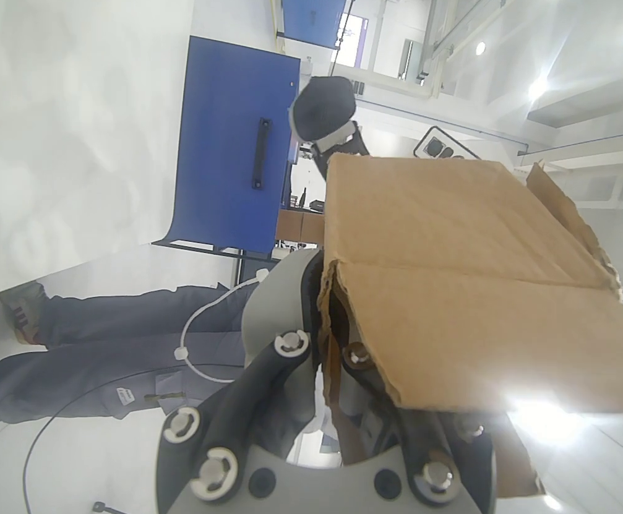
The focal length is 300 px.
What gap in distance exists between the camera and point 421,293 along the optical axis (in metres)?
0.090

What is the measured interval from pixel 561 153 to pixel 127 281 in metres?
6.025

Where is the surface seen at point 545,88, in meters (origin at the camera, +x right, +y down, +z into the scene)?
(3.740, -2.710, 4.508)

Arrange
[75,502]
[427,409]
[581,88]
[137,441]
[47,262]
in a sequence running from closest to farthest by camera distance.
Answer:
[427,409]
[47,262]
[75,502]
[137,441]
[581,88]

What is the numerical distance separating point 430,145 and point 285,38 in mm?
5706

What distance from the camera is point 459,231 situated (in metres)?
0.111

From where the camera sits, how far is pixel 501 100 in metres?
5.256

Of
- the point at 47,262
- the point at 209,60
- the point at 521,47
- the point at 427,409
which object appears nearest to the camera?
the point at 427,409

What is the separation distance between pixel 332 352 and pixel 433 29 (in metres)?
7.475

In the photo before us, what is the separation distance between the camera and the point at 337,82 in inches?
9.46

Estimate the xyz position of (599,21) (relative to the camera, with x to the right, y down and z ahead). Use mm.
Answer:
(3761, -3134, 3472)

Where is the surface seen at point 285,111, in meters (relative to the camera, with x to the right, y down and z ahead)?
(-0.053, -0.296, 0.626)

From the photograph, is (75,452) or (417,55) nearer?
(75,452)

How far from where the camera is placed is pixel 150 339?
2.753ft

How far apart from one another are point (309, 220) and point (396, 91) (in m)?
6.108

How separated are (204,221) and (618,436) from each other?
5250 millimetres

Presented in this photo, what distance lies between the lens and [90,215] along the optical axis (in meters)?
0.331

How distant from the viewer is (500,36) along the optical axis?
16.097ft

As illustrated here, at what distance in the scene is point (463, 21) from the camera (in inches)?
197.21

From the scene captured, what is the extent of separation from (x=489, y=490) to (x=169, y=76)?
0.585 metres

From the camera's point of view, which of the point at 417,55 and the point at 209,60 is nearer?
the point at 209,60

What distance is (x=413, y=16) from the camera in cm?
604.1

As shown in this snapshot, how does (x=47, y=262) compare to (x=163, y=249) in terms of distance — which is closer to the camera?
(x=47, y=262)
